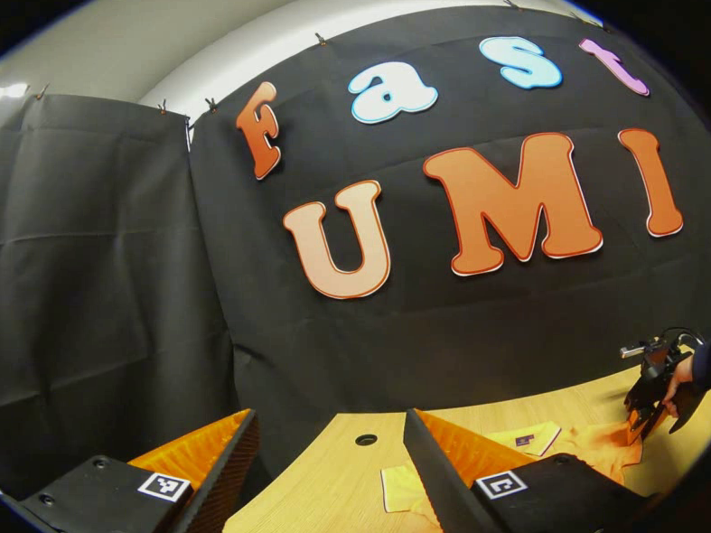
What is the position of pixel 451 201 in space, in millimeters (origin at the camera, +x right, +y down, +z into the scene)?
(214, -167, 605)

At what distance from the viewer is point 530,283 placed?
22.73 inches

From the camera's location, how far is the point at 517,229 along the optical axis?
22.31 inches

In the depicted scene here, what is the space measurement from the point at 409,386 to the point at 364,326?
22.2 cm

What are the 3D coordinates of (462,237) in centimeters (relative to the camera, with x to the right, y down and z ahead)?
(23.6, -7.6, 60.9)

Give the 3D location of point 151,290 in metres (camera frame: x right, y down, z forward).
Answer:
(-0.567, 0.065, 0.660)

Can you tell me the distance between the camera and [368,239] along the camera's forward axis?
2.222 ft

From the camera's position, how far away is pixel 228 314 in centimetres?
83.7

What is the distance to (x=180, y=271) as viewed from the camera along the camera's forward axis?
754mm

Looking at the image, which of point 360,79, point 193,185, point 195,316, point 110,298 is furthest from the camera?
point 193,185

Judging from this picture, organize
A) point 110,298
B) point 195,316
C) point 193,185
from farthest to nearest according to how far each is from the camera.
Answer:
1. point 193,185
2. point 195,316
3. point 110,298

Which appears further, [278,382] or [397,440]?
[278,382]

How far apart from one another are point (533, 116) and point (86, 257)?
3.896ft

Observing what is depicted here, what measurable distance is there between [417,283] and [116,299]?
0.771m

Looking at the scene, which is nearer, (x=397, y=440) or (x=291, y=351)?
(x=397, y=440)

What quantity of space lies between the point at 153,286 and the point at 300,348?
0.474m

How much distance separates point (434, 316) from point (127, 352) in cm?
78.4

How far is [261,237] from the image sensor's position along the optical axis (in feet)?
2.618

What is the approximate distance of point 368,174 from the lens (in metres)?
0.663

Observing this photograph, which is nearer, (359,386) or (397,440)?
(397,440)

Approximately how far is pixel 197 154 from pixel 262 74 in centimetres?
41.8

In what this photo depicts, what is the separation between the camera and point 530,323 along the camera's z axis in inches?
23.18

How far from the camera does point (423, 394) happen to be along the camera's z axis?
68.2 centimetres
